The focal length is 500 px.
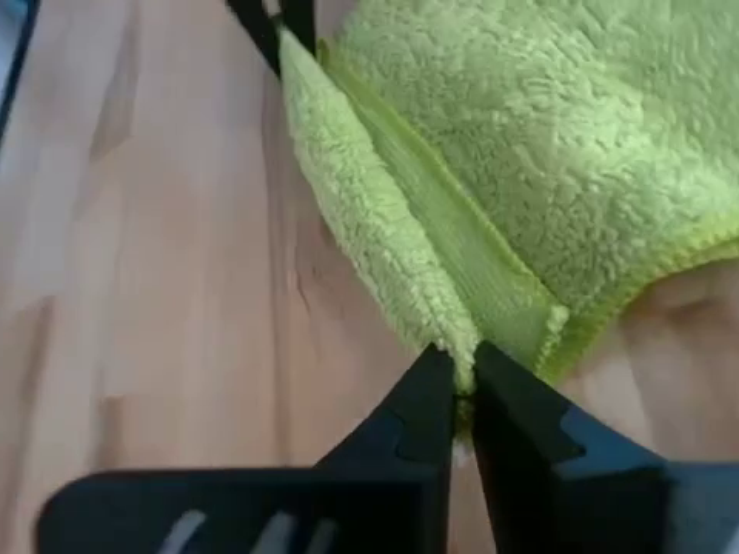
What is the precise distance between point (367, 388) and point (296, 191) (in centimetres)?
6.9

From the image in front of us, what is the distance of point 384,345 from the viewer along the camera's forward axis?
12.5 cm

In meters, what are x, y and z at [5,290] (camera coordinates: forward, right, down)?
(0.243, -0.167, 0.006)

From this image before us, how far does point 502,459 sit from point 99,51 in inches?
11.53

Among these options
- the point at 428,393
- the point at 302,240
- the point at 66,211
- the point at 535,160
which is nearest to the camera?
the point at 428,393

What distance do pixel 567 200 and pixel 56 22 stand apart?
34.3 cm

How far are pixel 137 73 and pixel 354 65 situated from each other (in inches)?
5.22

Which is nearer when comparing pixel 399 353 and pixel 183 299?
pixel 399 353

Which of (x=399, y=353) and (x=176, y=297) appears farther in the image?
(x=176, y=297)

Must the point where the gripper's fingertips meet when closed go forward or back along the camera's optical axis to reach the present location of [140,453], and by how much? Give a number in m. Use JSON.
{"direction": "forward", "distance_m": 0.053}

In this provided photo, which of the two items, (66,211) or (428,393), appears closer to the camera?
(428,393)

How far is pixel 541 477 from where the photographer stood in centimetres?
6.0

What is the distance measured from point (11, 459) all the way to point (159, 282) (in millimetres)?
90

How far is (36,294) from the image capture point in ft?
0.743

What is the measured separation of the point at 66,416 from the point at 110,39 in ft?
0.636

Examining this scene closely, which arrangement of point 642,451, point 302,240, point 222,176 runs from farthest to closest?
point 222,176, point 302,240, point 642,451

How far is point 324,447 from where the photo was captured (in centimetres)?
12.6

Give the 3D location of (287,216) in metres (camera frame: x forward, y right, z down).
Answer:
(0.158, -0.025, -0.019)

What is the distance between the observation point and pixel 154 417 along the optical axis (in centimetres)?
16.2

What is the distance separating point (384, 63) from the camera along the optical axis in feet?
0.509

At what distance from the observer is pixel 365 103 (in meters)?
0.156

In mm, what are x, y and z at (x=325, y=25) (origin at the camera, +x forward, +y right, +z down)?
(180, -15, -90)

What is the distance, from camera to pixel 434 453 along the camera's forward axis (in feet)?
0.199

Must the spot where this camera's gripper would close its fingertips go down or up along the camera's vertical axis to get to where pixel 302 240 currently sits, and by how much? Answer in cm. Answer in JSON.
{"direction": "up", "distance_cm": 3.0}

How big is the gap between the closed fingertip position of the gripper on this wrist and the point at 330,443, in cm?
4.1

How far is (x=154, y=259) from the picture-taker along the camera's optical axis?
0.189m

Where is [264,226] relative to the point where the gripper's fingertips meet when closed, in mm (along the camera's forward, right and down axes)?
(55, -53, -35)
